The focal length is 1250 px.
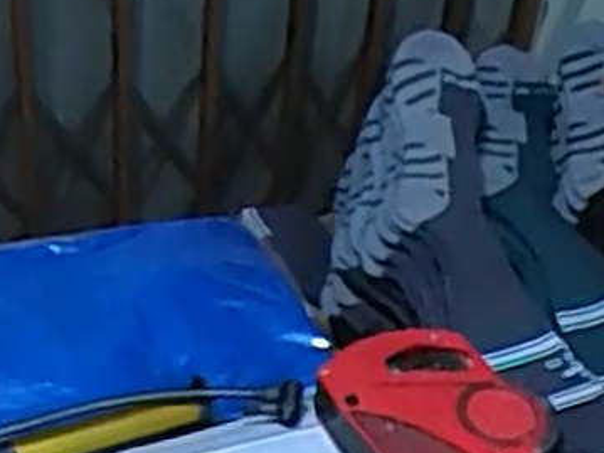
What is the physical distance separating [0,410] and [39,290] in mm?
146

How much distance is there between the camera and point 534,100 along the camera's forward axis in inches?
48.50

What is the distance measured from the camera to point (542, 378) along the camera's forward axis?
3.209ft

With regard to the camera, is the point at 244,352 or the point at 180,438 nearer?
the point at 180,438

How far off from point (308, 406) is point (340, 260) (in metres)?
0.204

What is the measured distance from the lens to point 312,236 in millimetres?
1257

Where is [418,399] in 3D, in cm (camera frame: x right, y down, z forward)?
(8.0, 11.9, 85.3)

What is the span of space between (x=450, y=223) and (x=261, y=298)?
6.48 inches

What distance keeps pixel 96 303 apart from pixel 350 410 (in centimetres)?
27.1

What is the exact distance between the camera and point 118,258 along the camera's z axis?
1.057m

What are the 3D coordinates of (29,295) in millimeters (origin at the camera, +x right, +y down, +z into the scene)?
(-220, 56, 1009)

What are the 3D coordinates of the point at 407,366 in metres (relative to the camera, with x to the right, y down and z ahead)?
(0.075, 0.098, 0.877)

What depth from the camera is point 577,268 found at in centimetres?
111.1

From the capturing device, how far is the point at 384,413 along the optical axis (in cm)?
84.4

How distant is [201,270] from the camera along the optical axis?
1050 mm

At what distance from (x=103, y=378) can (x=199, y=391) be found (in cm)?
9.0

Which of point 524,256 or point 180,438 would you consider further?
point 524,256

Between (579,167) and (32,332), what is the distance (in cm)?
51.4

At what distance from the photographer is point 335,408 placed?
2.800ft

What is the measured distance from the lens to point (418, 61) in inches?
41.77
